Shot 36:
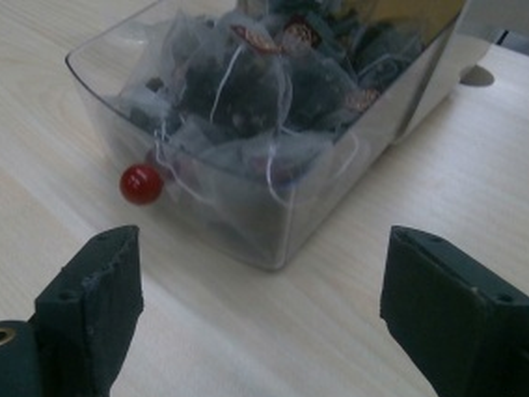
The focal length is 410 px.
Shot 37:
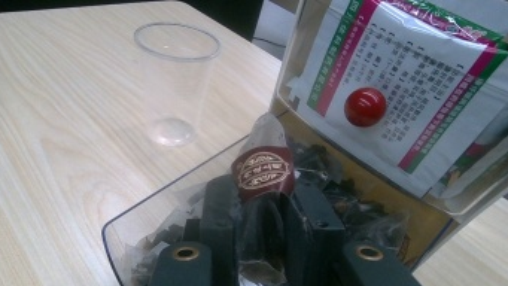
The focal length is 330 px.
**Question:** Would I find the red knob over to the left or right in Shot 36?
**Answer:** Left

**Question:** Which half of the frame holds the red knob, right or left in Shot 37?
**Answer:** Right

